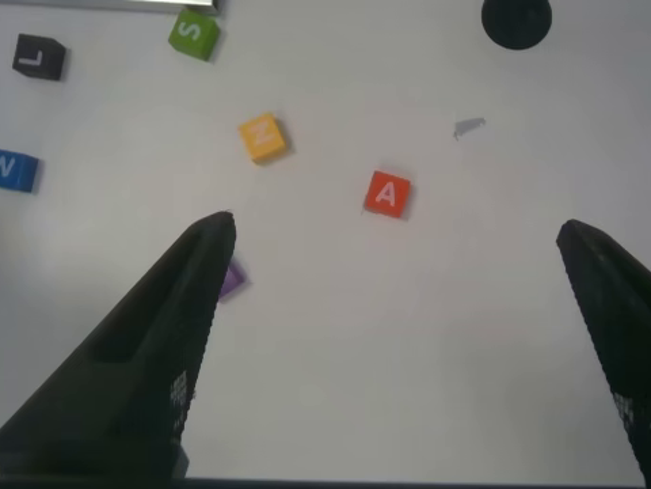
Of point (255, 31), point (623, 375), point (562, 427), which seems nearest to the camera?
point (623, 375)

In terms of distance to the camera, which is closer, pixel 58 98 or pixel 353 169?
pixel 353 169

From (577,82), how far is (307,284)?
0.278 meters

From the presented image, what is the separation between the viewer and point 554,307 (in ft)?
1.106

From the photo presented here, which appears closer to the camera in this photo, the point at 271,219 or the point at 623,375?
the point at 623,375

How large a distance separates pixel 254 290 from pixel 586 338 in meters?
0.269

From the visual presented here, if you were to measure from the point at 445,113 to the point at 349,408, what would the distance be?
0.250m

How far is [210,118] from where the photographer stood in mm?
371

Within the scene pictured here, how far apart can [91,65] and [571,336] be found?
0.452m

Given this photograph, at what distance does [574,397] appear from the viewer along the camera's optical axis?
13.01 inches

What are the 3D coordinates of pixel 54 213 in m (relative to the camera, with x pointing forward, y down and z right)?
(0.377, -0.025, -0.220)

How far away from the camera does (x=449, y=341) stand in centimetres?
34.2

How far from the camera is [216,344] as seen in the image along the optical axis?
1.174 ft

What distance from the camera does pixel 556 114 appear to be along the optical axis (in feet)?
1.140

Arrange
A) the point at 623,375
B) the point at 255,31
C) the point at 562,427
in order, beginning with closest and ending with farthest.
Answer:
the point at 623,375
the point at 562,427
the point at 255,31

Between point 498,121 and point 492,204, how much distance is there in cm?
6.9

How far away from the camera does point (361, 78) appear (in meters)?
0.363

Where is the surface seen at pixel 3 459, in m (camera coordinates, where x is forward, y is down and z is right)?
(0.065, 0.031, -0.045)

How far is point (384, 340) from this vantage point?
0.347 metres

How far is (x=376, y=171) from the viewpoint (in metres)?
0.341

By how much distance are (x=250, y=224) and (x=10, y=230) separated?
7.78 inches

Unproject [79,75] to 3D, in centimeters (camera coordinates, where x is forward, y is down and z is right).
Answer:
(38.3, -14.1, -20.4)

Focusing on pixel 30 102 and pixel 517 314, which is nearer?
pixel 517 314
